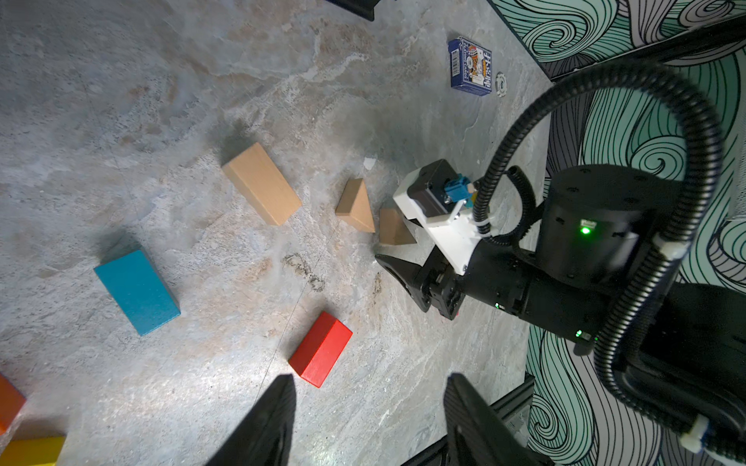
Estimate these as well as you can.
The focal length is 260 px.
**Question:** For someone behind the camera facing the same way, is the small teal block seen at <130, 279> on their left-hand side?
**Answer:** yes

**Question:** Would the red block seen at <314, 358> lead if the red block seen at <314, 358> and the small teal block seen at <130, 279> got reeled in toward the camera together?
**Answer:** no

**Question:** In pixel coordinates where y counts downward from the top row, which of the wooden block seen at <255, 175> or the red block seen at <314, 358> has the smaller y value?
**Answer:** the wooden block

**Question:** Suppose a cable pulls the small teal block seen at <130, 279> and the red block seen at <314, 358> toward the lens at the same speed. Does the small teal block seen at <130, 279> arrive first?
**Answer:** yes

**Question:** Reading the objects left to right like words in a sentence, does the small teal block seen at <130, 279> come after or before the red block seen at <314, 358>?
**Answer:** before

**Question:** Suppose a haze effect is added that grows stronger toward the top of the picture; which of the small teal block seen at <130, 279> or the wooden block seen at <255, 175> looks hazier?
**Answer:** the wooden block

